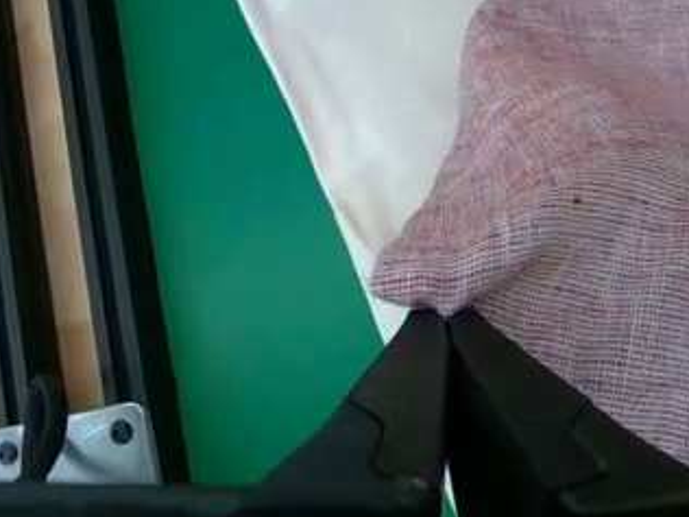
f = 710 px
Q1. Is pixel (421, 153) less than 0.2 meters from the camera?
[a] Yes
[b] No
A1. b

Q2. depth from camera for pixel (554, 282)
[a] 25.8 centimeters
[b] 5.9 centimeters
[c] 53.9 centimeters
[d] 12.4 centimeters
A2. d

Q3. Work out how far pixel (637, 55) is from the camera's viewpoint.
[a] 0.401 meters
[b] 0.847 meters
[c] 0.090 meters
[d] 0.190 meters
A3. d

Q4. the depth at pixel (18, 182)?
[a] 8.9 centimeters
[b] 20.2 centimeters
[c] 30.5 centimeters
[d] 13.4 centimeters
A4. c

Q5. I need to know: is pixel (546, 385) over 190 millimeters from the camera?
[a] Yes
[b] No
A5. b

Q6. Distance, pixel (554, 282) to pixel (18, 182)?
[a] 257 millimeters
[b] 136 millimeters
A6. a

